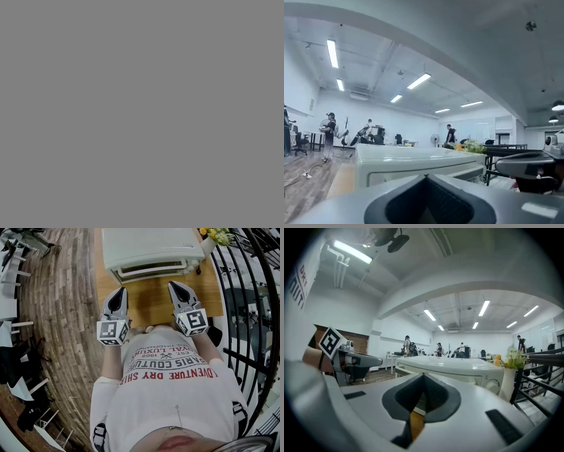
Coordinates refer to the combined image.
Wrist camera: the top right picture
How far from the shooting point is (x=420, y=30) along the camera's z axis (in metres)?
1.171

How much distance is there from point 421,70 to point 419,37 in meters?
2.798

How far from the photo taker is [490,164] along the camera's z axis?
190.9cm

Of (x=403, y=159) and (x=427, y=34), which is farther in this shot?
(x=427, y=34)

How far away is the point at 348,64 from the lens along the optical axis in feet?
11.229

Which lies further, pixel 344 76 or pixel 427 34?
pixel 344 76

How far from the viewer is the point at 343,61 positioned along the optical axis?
322.4cm

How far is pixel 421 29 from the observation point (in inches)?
46.48

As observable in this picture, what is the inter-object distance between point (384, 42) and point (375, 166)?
3331 millimetres

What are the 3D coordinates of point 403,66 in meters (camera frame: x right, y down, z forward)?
(-0.727, -1.609, 3.736)

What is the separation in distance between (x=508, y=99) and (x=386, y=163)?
11.279 feet

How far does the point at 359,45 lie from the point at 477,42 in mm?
3058

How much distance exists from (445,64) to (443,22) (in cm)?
67.1

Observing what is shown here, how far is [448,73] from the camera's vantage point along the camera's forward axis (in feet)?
12.626

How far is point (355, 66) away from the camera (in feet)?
11.638

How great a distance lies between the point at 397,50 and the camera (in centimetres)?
300.9

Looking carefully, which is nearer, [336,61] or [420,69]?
[336,61]

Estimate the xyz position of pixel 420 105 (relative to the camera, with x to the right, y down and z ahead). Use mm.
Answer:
(-179, -376, 5906)

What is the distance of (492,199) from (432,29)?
5.556ft

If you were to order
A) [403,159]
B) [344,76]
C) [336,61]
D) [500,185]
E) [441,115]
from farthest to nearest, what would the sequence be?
[441,115] > [344,76] > [336,61] > [500,185] > [403,159]

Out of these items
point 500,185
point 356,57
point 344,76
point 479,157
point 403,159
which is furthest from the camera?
point 344,76

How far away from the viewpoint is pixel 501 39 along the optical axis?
1982 millimetres

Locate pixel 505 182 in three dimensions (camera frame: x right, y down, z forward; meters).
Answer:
(1.975, 1.667, 1.934)
